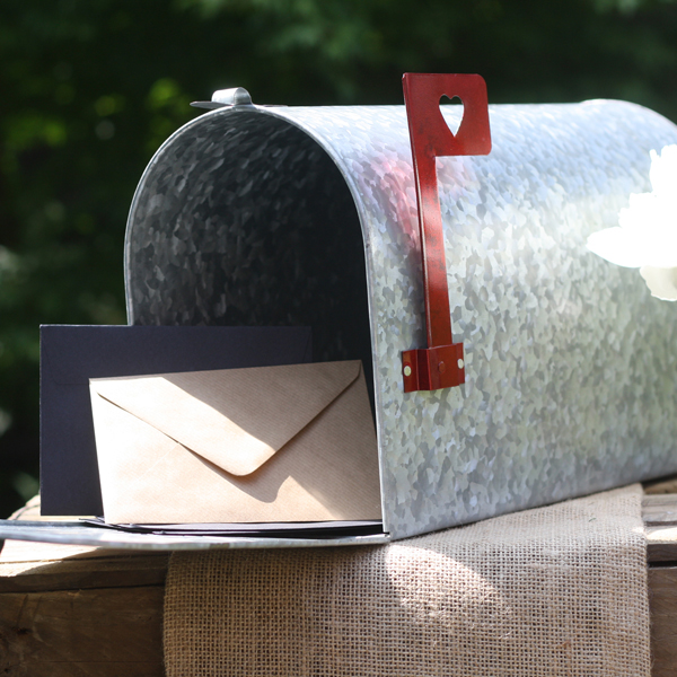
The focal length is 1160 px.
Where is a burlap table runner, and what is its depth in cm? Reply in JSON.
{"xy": [425, 600], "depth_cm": 72.3}
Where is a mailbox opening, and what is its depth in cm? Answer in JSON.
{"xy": [249, 235], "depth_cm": 93.9}
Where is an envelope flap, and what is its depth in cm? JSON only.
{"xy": [231, 406], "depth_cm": 81.6}
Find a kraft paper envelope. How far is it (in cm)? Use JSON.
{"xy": [237, 445], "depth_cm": 78.5}
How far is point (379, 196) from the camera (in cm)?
74.5
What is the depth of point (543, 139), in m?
0.87
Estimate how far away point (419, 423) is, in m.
0.75
